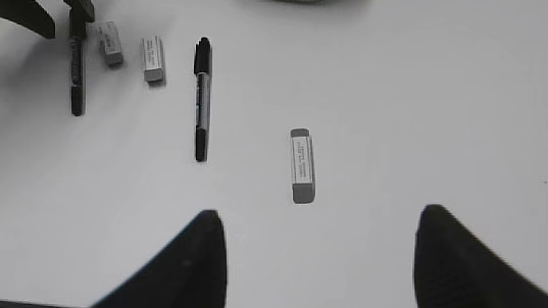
[request] With the camera turning leftward, would whatever is at the centre of the current view leave the shot earlier or later than the eraser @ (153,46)?
[reply] Earlier
[request] If something struck the eraser on its left as seen in the photo, would the eraser move toward the edge or the middle of the frame?
[reply] The middle
